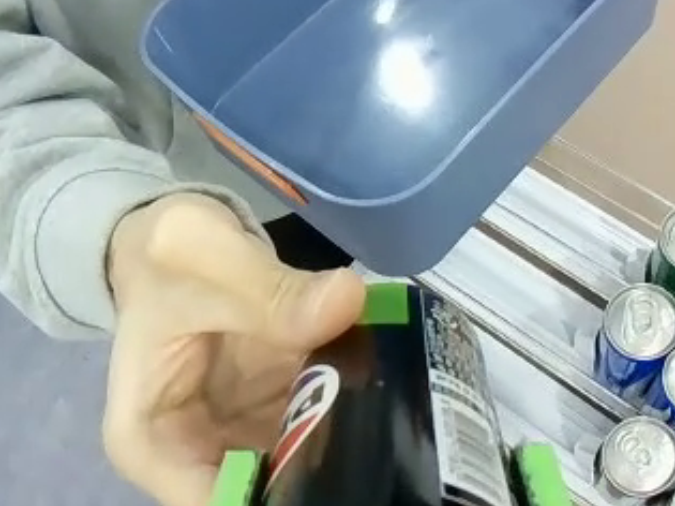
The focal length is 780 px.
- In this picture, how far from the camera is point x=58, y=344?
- 179.0 centimeters
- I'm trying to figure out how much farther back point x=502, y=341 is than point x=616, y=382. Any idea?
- 8.2 centimeters
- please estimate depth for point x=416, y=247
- 39.1 centimeters
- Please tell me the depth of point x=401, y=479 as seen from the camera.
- 11.6 centimeters
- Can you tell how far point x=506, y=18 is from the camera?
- 47.4 centimeters
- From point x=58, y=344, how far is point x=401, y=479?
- 182.0 centimeters
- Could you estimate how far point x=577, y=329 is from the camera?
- 61.1 centimeters
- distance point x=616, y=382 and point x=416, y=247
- 24.7 centimeters
